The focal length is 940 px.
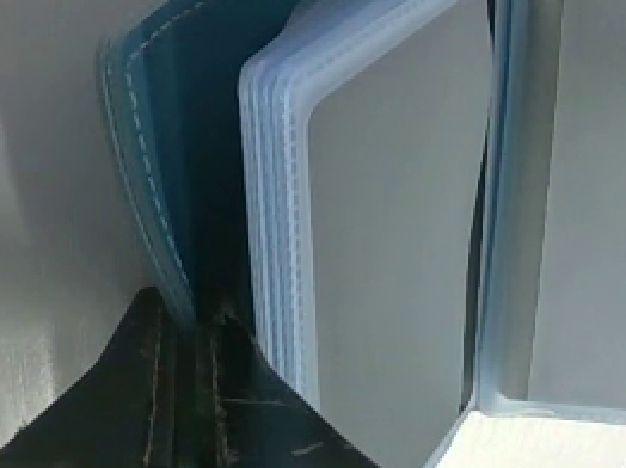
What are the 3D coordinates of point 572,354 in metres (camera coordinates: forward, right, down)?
(0.176, 0.046, 0.021)

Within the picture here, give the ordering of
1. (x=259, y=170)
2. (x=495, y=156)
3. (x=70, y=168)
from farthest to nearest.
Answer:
(x=495, y=156), (x=70, y=168), (x=259, y=170)

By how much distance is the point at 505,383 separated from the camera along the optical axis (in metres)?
0.18

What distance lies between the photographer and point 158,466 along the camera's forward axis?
0.08 meters

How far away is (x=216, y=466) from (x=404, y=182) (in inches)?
2.40

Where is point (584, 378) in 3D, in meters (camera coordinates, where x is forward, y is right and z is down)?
(0.178, 0.048, 0.026)

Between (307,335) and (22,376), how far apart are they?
0.05 meters

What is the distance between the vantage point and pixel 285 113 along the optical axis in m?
0.10

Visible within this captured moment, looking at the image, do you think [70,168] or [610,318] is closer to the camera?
[70,168]

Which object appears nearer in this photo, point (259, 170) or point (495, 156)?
point (259, 170)

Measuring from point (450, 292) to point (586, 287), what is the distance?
27 millimetres

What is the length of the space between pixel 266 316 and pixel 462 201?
0.05 m

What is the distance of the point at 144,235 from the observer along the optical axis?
0.12m

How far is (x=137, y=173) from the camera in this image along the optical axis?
4.48 inches

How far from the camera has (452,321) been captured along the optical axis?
162 mm

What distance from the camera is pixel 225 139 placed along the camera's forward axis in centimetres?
12.3

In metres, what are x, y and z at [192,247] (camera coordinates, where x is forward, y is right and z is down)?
(0.121, -0.016, 0.002)

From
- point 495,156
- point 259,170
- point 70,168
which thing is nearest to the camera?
point 259,170

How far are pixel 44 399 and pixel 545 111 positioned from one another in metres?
0.09

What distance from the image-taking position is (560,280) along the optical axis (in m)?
0.17

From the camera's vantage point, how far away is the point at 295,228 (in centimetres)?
11.1

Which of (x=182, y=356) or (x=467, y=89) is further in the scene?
(x=467, y=89)

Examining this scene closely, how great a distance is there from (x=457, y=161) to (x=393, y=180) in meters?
0.02
